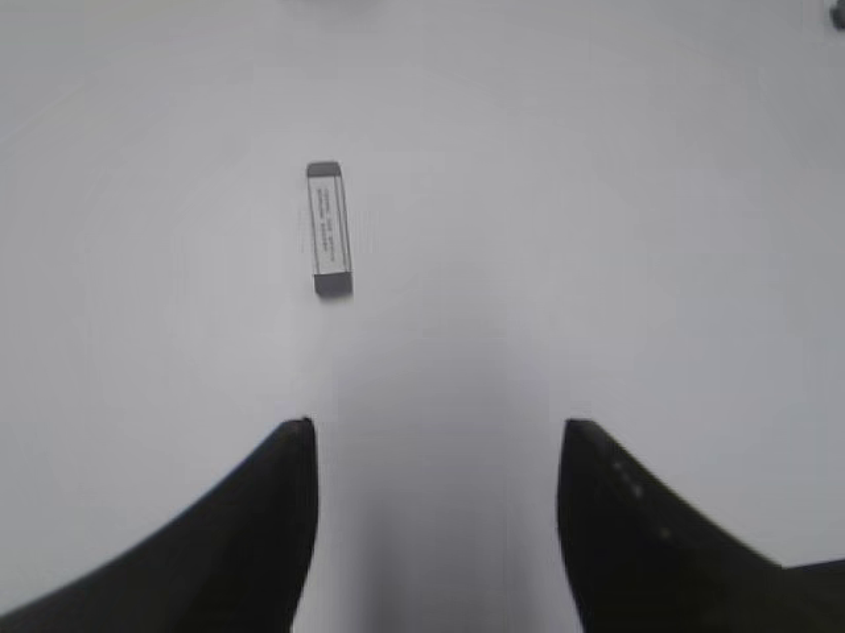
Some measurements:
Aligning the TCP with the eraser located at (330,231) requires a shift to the left.
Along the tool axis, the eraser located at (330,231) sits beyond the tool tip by 15.3 cm.
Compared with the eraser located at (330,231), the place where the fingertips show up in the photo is lower.
